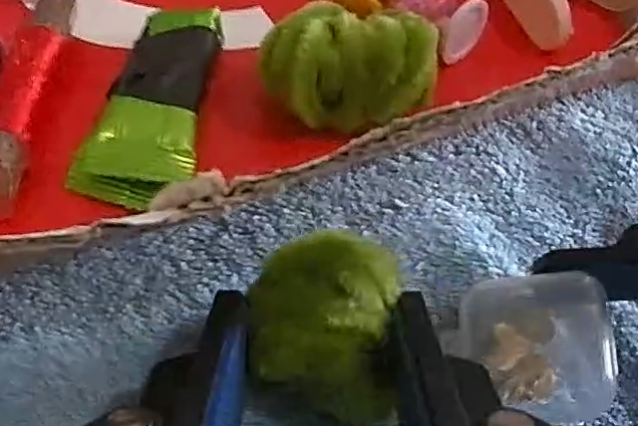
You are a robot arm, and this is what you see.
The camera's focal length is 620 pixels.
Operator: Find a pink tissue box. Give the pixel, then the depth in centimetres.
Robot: I can't find the pink tissue box in this picture.
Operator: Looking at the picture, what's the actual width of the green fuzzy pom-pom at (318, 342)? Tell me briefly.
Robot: It measures about 2.6 cm.
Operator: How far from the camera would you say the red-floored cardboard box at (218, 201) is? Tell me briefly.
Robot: Estimated at 10.0 cm.
